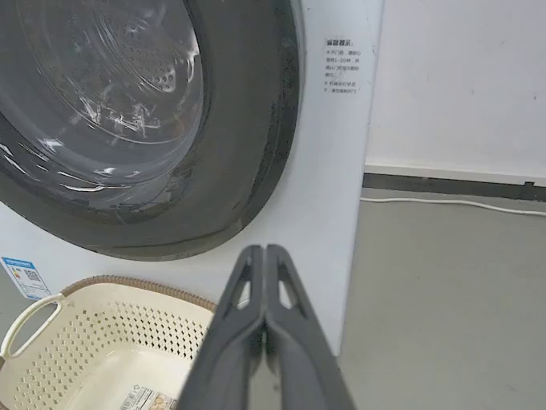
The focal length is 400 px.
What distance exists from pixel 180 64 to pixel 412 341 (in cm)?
56.4

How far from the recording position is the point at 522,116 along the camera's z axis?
2.838ft

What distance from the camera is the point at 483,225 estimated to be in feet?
2.97

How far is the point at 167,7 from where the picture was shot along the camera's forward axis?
0.39 metres

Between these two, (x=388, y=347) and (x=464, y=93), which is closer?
(x=388, y=347)

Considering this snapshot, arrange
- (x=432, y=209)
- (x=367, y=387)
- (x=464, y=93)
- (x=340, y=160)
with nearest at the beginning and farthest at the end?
(x=340, y=160) → (x=367, y=387) → (x=464, y=93) → (x=432, y=209)

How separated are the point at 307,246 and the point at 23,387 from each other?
1.428ft

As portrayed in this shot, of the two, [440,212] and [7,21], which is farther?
[440,212]

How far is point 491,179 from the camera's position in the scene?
3.107 feet

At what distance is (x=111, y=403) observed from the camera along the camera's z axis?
1.886 feet

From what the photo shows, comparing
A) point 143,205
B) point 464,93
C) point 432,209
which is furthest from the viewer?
point 432,209

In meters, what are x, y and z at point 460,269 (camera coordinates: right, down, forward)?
(0.375, 0.131, 0.798)

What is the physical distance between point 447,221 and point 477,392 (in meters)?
0.42

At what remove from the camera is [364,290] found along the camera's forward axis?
0.77 meters

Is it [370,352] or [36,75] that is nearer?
[36,75]

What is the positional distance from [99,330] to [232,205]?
1.278 feet

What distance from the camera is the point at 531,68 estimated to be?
81.3 centimetres

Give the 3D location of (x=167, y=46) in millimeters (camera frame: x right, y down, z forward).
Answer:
(-111, -165, 417)

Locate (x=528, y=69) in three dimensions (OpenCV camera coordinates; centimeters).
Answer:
(50.7, -26.9, 81.4)

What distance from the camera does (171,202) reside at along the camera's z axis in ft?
1.46

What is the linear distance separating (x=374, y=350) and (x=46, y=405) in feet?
1.71

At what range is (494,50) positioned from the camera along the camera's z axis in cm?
81.0

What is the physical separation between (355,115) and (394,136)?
61.6 centimetres
